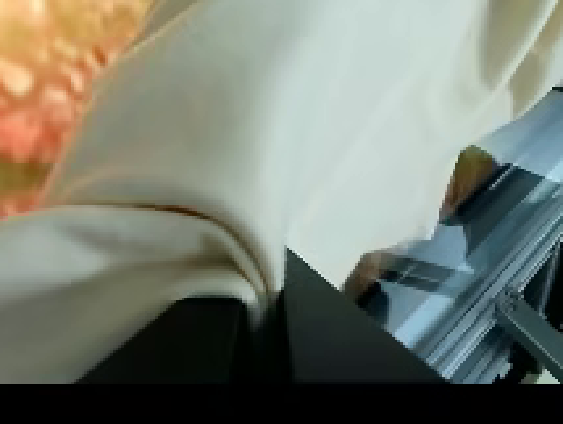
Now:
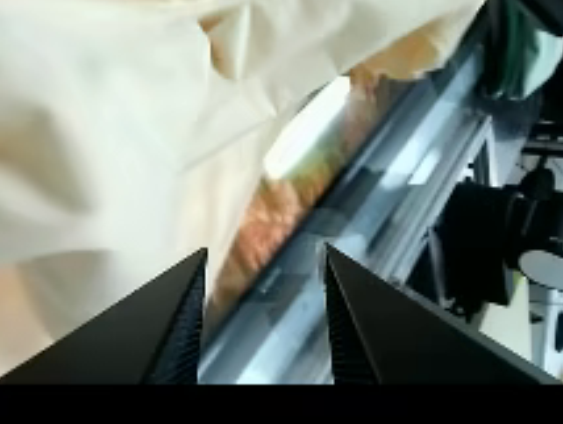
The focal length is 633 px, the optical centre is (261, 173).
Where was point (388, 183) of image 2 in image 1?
[537, 191]
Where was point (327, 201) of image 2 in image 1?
[477, 199]
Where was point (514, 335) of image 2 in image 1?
out of view
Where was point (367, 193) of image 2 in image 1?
[516, 198]
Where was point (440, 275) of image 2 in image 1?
[549, 291]
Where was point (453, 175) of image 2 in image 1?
out of view
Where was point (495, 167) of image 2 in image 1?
out of view
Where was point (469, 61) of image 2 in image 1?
out of view
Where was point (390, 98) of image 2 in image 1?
out of view
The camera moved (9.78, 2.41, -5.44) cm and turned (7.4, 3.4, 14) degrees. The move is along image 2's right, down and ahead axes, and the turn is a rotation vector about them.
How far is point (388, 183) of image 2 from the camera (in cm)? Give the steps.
Same point in image 1: (537, 191)
Lens distortion: small
With the camera's turn undone = (537, 191) rotated by (-7.4, -3.4, -14) degrees = (501, 209)
Disparity in x = 501 - 388 = 113 px
Pixels from centre = 501 - 261 = 240 px
Depth = (focal length * move right - pixels from centre * move ahead) / disparity = (633 * 9.78 - 240 * (-5.44)) / 113 = (6190.74 - (-1305.6)) / 113 = 7496.34 / 113 = 66.3 cm
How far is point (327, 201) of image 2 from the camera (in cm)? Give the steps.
Same point in image 1: (477, 199)
Lens distortion: small
With the camera's turn undone = (477, 199) rotated by (-7.4, -3.4, -14) degrees = (448, 231)
Disparity in x = 448 - 327 = 121 px
Pixels from centre = 448 - 261 = 187 px
Depth = (focal length * move right - pixels from centre * move ahead) / disparity = (633 * 9.78 - 187 * (-5.44)) / 121 = (6190.74 - (-1017.28)) / 121 = 7208.02 / 121 = 59.6 cm
